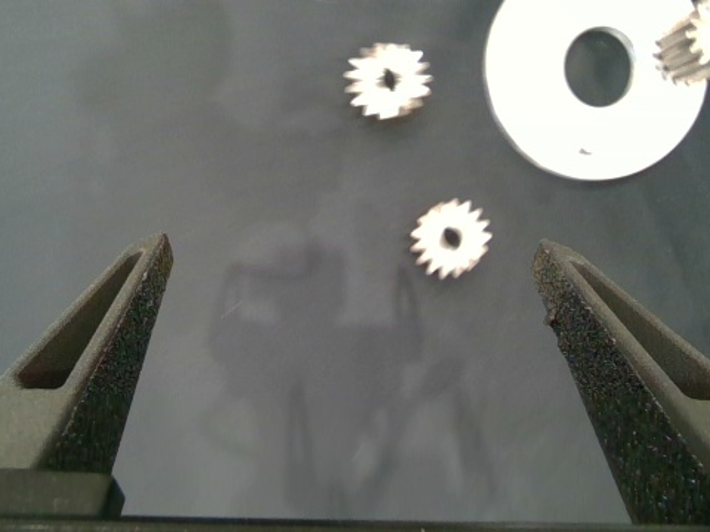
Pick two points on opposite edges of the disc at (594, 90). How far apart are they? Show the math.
Real size ~ 13.6 cm
Endpoints: (487, 90), (706, 90)
Size in the image = 706 - 487 = 219 px
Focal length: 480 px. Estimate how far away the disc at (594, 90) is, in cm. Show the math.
Distance from the camera = focal length * real size / size in the image = 480 * 13.6 / 219 = 29.8 cm
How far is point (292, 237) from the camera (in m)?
0.291
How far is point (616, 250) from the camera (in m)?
0.302
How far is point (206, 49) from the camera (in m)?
0.281
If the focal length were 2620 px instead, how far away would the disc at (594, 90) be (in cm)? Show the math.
Distance from the camera = focal length * real size / size in the image = 2620 * 13.6 / 219 = 162.7 cm
